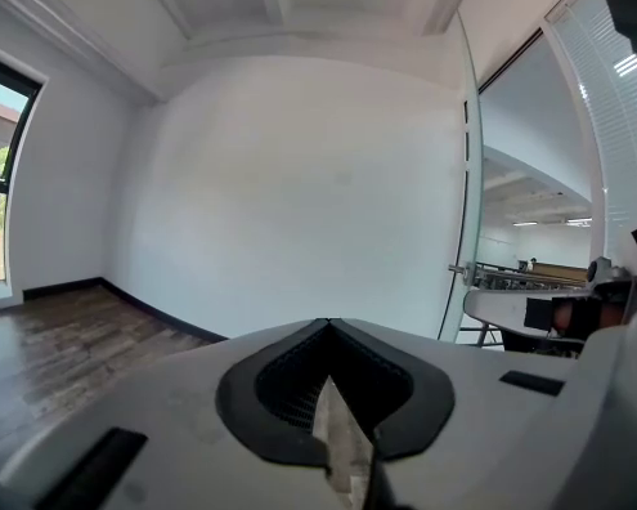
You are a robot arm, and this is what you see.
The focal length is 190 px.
Depth estimate for the surface at (228, 305), please.
About 55.7 in
From the viewpoint of this shot, is the surface at (299, 56) under 90 in away? True or false?
True
What's the as-the-crow-flies distance from the surface at (182, 313) to the surface at (411, 215)?
About 77.3 in
